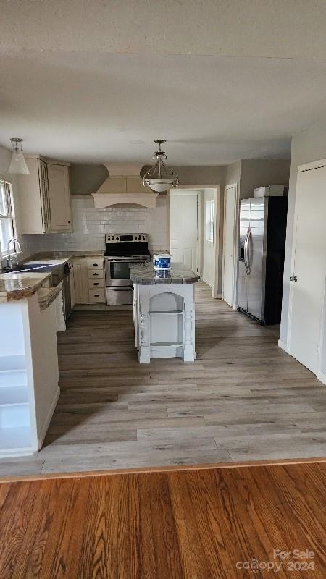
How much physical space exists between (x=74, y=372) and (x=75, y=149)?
2.86m

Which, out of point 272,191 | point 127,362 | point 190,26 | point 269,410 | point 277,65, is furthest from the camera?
point 272,191

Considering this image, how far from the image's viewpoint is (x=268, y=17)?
164 cm

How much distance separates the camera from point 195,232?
8828 millimetres

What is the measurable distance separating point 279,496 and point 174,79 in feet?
7.63

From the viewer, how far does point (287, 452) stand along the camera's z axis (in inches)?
97.2

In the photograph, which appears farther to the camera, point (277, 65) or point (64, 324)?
point (64, 324)

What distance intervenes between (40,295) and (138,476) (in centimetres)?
147

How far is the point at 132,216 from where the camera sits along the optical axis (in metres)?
6.52

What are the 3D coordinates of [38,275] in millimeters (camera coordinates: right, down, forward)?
(-909, -103, 2752)

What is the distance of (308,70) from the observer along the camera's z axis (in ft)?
7.04

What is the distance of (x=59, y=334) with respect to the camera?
500 cm

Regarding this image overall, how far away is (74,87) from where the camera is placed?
2432 millimetres

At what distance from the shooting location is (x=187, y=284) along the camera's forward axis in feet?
12.6

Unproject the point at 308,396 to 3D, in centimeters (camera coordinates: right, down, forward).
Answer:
(125, 92, 323)

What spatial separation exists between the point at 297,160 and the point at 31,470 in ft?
12.2

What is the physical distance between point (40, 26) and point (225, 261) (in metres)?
5.38

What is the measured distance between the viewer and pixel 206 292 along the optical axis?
24.9 feet

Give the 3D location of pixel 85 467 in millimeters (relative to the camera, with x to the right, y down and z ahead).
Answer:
(-483, 1103, 2334)

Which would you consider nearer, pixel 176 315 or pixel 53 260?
pixel 176 315

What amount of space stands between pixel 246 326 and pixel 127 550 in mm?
4110

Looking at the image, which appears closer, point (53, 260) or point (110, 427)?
point (110, 427)

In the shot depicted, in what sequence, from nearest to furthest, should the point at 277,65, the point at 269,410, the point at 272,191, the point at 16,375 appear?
the point at 277,65
the point at 16,375
the point at 269,410
the point at 272,191
